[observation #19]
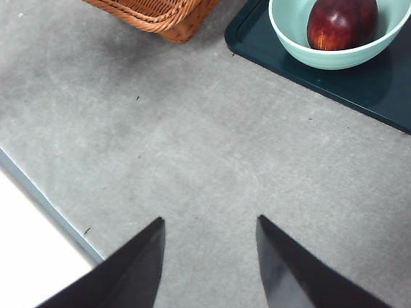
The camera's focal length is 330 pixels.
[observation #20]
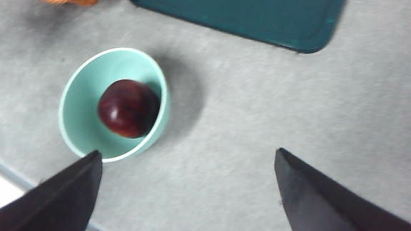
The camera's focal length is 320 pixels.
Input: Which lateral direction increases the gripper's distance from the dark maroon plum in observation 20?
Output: Right.
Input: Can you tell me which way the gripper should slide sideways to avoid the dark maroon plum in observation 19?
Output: Left.
